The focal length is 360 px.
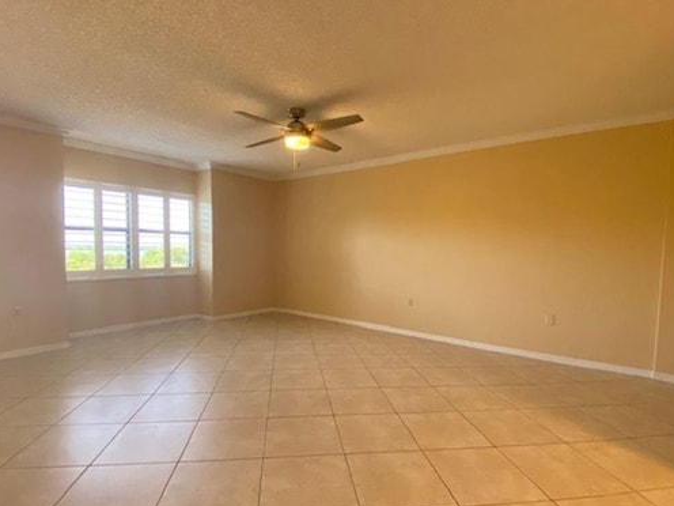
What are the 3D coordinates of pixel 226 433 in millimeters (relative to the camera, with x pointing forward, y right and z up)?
(2469, -795, -1292)

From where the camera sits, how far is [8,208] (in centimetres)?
408

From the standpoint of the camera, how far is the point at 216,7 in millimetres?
2194

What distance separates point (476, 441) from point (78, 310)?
209 inches

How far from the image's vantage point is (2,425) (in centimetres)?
247

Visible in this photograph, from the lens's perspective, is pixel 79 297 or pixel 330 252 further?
pixel 330 252

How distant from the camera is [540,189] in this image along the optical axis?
179 inches

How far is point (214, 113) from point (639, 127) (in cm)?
449

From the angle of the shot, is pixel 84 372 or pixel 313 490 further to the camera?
pixel 84 372

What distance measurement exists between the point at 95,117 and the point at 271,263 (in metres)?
3.92

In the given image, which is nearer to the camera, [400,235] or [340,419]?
[340,419]

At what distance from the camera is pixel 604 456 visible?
235 centimetres

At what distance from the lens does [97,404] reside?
2863mm

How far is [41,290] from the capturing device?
14.2ft

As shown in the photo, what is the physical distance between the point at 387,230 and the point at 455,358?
2.27m

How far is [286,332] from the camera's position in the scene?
18.2 feet

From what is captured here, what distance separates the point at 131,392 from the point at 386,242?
408 centimetres

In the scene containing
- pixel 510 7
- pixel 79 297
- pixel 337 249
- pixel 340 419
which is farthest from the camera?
pixel 337 249

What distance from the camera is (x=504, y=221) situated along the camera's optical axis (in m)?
4.79

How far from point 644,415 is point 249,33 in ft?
13.8

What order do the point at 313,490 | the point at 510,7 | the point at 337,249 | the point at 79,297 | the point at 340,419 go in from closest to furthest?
the point at 313,490 < the point at 510,7 < the point at 340,419 < the point at 79,297 < the point at 337,249

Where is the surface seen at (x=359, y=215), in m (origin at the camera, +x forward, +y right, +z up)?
(6.20, 0.37, 0.62)

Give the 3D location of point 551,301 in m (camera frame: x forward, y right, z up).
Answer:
(4.43, 2.57, -0.60)
